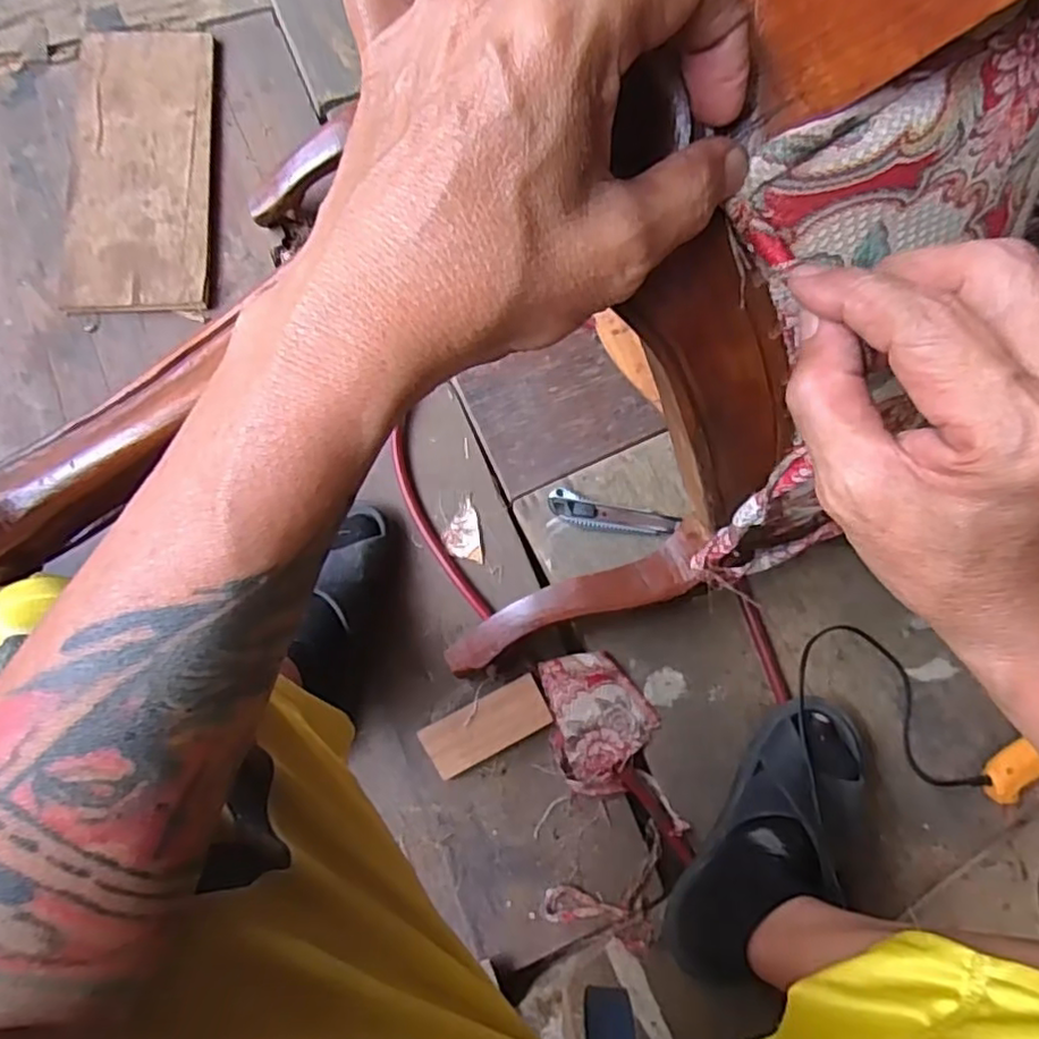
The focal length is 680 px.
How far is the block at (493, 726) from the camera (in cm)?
70.5
